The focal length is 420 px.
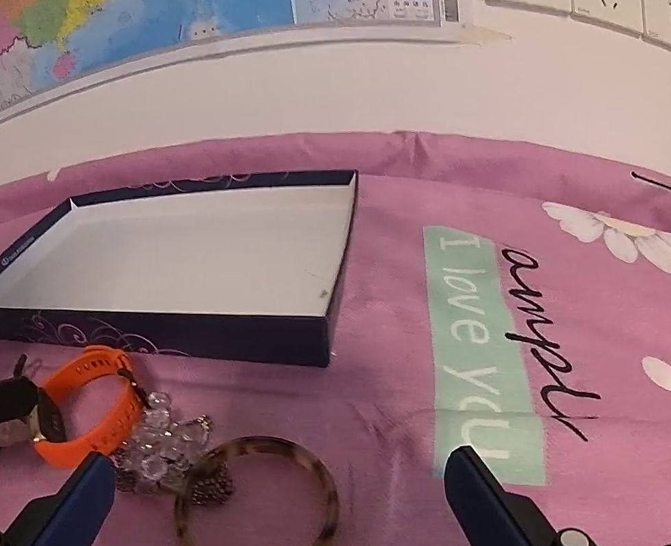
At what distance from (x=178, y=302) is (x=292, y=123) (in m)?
0.239

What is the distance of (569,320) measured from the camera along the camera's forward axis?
219 millimetres

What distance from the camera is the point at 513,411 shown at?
0.552ft

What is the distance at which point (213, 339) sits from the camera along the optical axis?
7.78 inches

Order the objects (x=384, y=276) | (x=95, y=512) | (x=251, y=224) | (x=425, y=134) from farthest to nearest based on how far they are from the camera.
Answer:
(x=425, y=134)
(x=251, y=224)
(x=384, y=276)
(x=95, y=512)

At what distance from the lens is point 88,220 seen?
1.236ft

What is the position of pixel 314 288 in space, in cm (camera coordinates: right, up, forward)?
(-1.3, -0.9, 25.5)

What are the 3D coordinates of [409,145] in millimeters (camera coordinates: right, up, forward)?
(72, 123, 385)

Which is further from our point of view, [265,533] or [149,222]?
[149,222]

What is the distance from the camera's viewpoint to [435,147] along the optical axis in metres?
0.380

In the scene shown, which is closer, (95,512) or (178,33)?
(95,512)

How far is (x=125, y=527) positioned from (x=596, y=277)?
312 millimetres

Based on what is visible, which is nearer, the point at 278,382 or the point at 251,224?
the point at 278,382

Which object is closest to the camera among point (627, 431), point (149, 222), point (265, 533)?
point (265, 533)

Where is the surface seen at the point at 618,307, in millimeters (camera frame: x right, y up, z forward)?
(185, -14, 227)

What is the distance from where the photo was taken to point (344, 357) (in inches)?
8.06

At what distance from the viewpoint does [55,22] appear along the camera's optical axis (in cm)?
34.4

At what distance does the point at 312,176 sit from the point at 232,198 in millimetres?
73

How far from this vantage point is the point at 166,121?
1.367 feet

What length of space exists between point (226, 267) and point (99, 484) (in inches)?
8.05

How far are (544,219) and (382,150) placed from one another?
0.530 feet

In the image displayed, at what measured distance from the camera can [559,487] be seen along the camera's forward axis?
0.133 metres

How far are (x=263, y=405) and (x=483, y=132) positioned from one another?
0.338 metres
